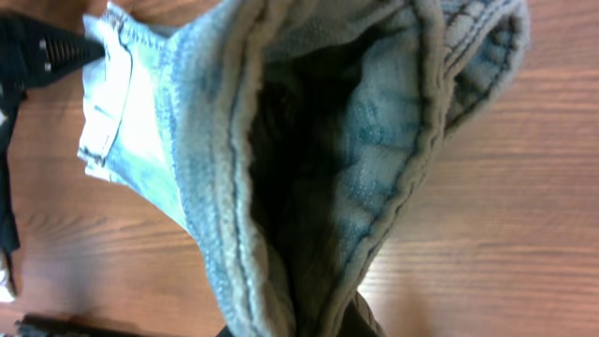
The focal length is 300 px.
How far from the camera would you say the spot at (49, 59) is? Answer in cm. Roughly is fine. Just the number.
30
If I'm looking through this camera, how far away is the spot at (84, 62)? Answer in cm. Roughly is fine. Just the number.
33
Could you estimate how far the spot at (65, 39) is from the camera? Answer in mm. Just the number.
310
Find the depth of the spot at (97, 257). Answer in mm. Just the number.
462
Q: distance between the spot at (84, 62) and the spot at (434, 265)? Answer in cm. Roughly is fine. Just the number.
44
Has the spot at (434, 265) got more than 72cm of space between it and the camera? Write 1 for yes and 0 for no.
0
